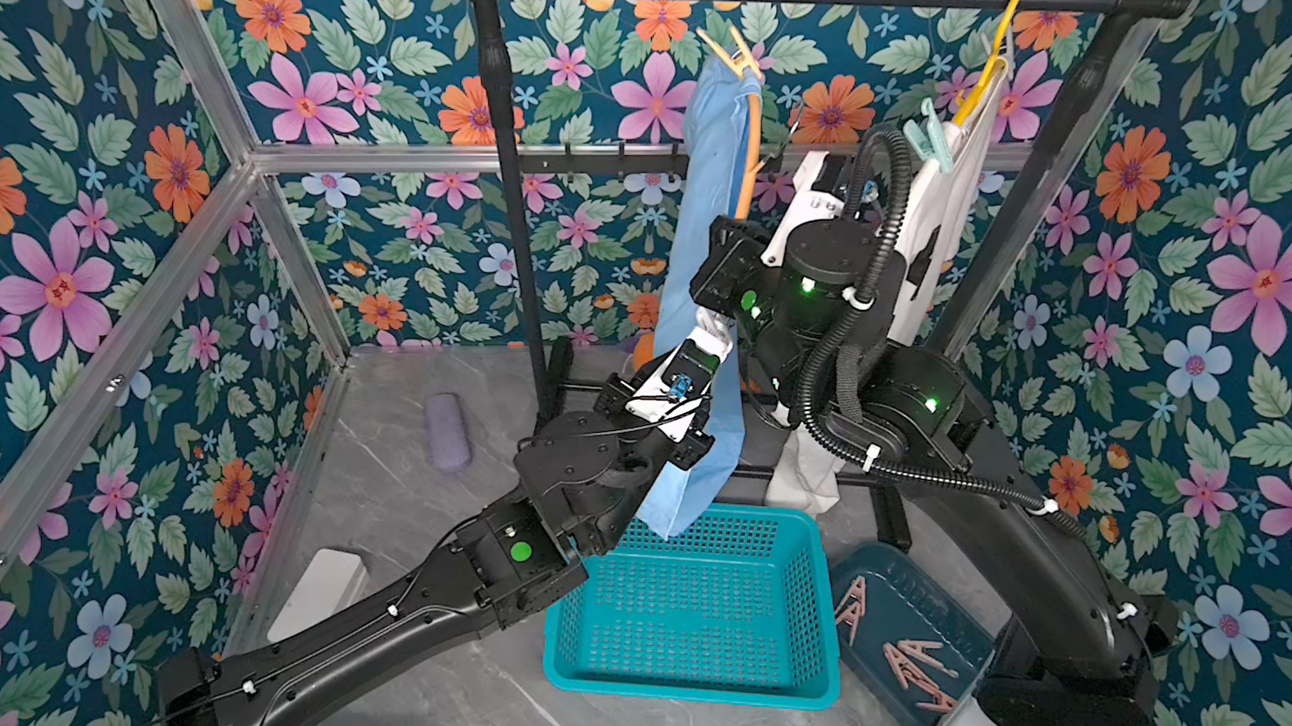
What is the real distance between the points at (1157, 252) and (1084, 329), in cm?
15.0
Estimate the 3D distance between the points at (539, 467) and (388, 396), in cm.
82.9
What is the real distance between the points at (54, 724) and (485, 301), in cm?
81.3
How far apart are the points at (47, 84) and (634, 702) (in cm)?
93.6
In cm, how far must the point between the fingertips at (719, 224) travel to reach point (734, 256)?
10.7
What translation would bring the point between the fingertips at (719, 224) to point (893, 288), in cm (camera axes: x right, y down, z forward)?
6.5, 9.6, -20.5
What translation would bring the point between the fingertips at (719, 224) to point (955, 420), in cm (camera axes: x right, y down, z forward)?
12.1, 17.2, -16.7
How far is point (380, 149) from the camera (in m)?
0.954
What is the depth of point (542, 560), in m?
0.467
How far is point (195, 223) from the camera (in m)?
0.831
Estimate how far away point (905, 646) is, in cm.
85.9
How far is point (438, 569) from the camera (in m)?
0.464
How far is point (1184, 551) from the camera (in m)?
0.775
